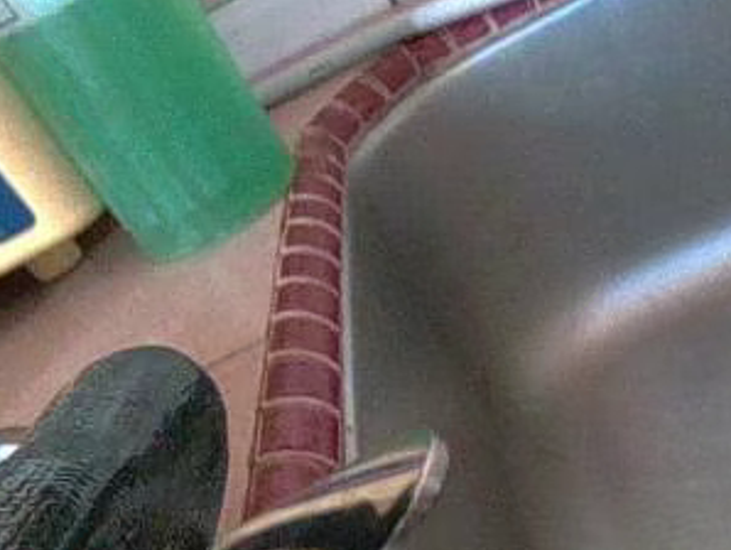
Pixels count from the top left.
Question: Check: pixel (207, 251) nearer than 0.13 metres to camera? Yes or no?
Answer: No.

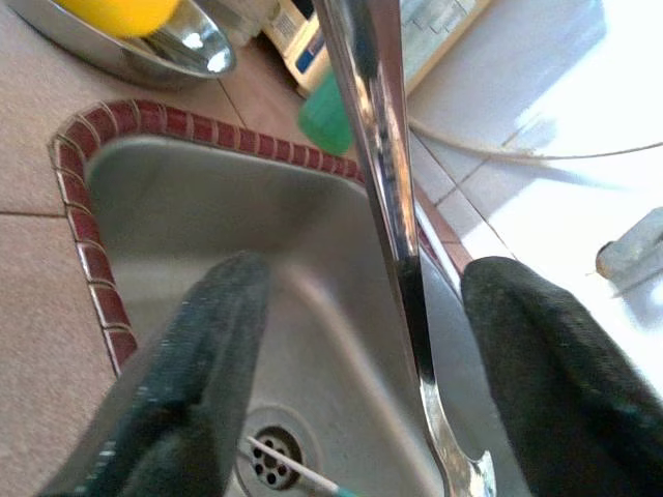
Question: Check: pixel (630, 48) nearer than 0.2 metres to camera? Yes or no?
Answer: No.

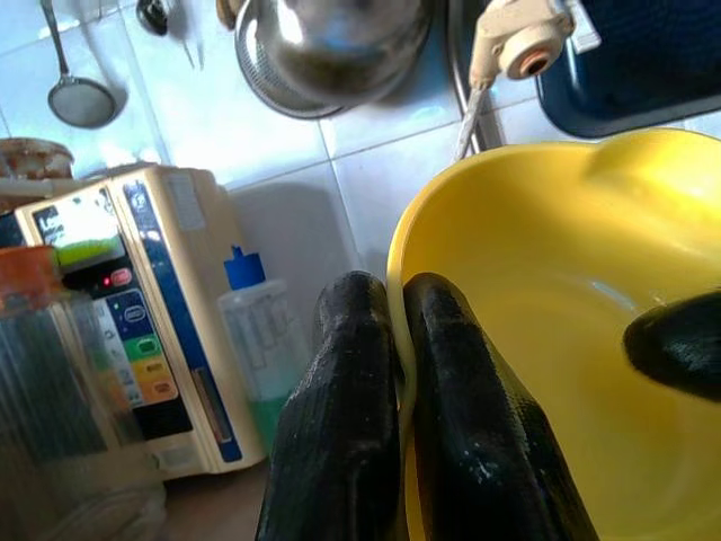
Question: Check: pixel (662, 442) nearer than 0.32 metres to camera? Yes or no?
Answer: Yes.

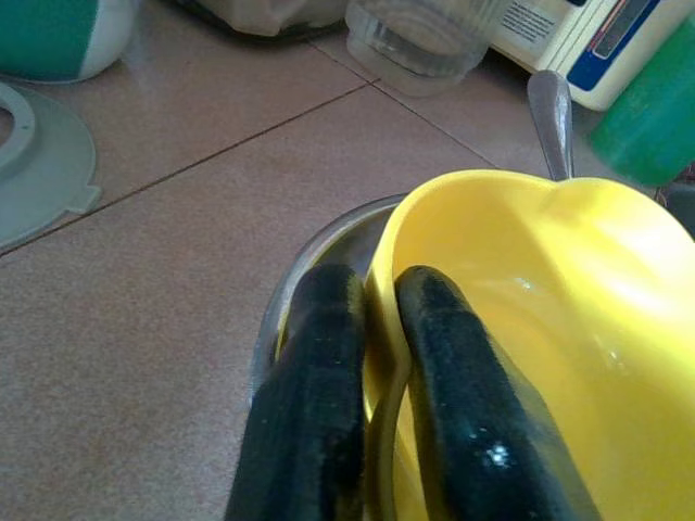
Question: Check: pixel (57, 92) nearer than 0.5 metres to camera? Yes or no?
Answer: Yes.

